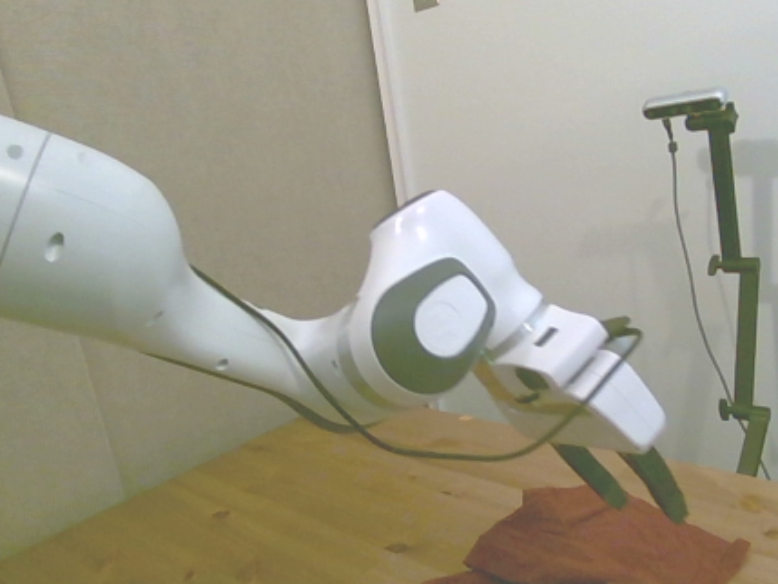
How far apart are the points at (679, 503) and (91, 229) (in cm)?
48.3
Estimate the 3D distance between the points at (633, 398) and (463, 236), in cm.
17.6
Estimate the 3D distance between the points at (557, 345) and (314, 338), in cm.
19.4
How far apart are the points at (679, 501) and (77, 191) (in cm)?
49.7
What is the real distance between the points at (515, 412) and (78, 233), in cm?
41.7
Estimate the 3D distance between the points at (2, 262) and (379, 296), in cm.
22.7
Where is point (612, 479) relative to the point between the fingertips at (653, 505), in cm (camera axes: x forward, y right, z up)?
2.9, -3.1, 1.6
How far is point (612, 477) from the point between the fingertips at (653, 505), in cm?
4.7
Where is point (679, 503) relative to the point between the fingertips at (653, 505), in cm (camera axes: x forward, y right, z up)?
-4.6, 0.9, 1.4
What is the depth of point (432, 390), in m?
0.49
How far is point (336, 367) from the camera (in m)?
0.53
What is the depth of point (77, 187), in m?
0.38
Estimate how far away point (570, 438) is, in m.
0.61
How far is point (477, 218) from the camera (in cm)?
56.6
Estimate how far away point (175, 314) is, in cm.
46.7
